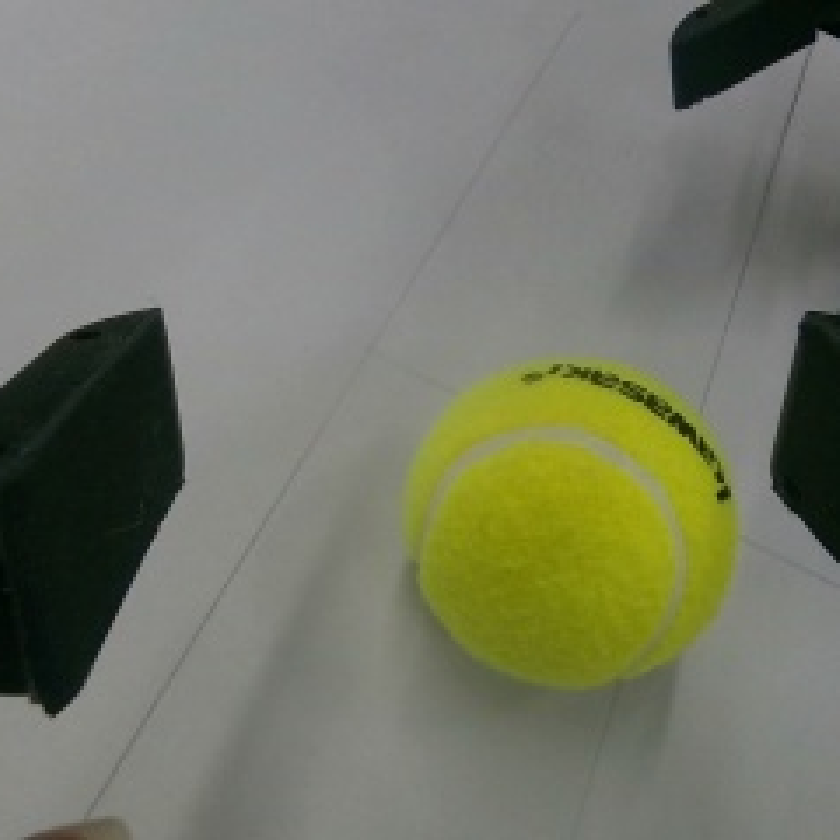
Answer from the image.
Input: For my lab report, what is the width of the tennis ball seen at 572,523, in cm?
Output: 6.2
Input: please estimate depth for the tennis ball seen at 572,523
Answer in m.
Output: 0.130
